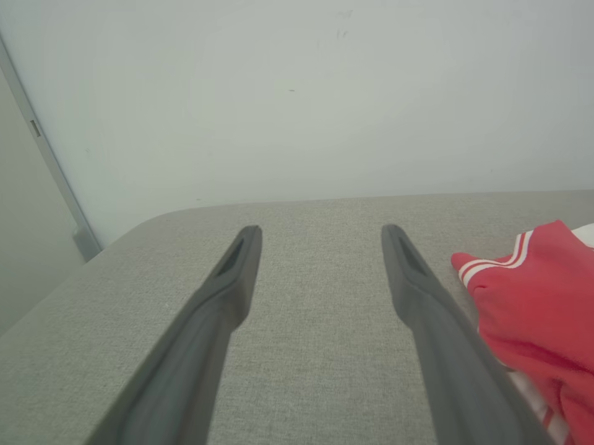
**Question:** What depth would a depth sensor at the camera report for the point at (x=356, y=56)? Answer in a sentence.
**Answer:** It's 55.5 centimetres away.

**Question:** Report the depth value at the point at (x=80, y=57). Tell me briefly.
**Answer:** Depth: 65.5 centimetres.

**Question:** how far is the point at (x=425, y=242) from the point at (x=206, y=118) in real life
Tell me briefly.
**Answer:** Looks like 54.4 centimetres.

**Question:** Now determine: the point at (x=32, y=302) or the point at (x=425, y=242), which is farther from the camera? Answer in a sentence.
**Answer:** The point at (x=32, y=302), it's more distant.

**Question:** Kindly provide the distance between the point at (x=80, y=57) and the point at (x=558, y=294). Tell me briefly.
**Answer:** About 88.1 centimetres, straight-line.

